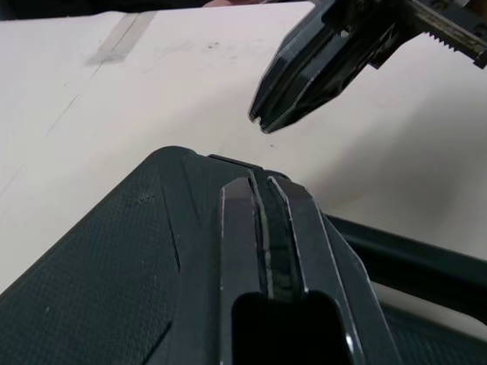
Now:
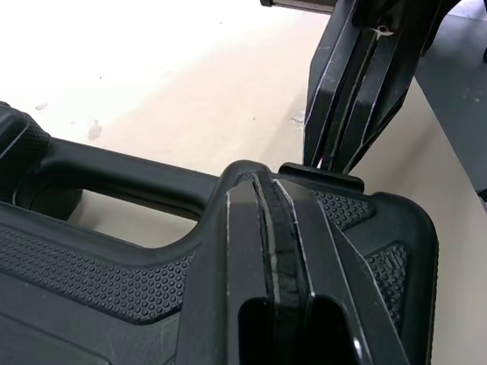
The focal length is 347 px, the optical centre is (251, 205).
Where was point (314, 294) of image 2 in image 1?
on the gripper
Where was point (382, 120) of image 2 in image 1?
moved
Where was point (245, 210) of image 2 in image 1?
on the gripper
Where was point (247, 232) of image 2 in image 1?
on the gripper
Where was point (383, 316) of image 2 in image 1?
on the gripper
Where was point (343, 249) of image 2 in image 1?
on the gripper
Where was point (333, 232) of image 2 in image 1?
on the gripper
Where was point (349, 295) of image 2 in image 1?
on the gripper
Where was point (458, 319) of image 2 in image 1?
out of view
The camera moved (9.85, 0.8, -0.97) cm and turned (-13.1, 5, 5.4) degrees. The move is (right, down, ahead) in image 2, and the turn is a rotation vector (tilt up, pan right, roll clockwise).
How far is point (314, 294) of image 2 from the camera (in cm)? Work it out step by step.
Same point in image 1: it moves with the camera, so can't triangulate
Depth ~ 5.8 cm
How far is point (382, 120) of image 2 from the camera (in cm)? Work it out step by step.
Same point in image 1: it moved, so can't triangulate
Depth ~ 11.4 cm
